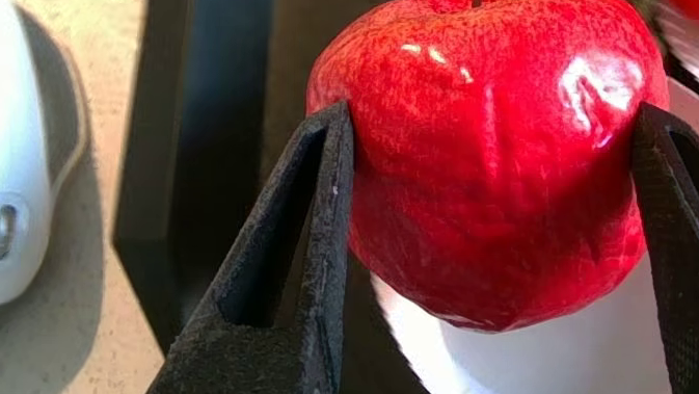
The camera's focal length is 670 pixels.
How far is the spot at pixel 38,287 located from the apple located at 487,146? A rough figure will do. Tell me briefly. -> They're about 247 millimetres apart.
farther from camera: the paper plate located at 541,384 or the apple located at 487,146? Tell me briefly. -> I think the paper plate.
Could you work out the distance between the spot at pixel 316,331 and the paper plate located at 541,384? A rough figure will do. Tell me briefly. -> Around 119 millimetres.
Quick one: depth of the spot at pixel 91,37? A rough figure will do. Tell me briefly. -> 314 millimetres.
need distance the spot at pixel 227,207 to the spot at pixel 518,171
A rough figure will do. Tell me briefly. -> Around 155 millimetres, point to point.
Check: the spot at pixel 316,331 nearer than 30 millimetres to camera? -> no
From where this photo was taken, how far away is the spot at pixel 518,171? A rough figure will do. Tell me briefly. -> Close to 95 millimetres.
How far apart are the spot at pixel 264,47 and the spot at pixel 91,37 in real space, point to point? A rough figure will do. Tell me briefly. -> About 105 millimetres.
